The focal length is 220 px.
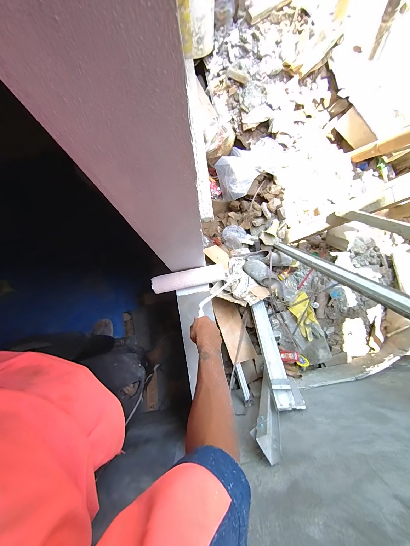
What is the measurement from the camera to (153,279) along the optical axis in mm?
713

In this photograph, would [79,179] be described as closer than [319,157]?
No

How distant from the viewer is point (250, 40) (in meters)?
1.395

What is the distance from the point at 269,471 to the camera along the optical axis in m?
0.600

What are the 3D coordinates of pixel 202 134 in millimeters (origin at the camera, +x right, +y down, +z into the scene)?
(-15, -758, 1201)

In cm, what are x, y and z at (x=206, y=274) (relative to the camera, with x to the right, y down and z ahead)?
(0.6, 0.6, 71.7)

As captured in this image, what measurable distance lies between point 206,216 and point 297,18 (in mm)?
1647

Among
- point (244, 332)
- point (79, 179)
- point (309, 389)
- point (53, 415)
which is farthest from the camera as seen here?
point (79, 179)

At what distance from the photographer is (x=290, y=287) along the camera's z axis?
1.316 m

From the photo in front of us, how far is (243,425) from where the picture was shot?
85.2cm

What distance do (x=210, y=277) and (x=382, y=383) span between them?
3.445 ft

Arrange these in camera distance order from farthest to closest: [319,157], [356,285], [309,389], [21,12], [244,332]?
[319,157]
[244,332]
[309,389]
[356,285]
[21,12]

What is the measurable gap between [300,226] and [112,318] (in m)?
1.278

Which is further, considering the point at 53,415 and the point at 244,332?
the point at 244,332

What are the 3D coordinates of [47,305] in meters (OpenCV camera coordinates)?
(-0.954, 0.196, 1.329)

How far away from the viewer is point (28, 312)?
129.4 centimetres

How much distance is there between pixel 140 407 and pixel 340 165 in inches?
75.36

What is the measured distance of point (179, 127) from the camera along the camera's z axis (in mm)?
187

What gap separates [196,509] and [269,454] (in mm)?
584

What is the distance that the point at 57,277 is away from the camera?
138.0cm

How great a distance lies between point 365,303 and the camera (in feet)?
4.100

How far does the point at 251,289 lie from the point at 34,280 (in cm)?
133.7
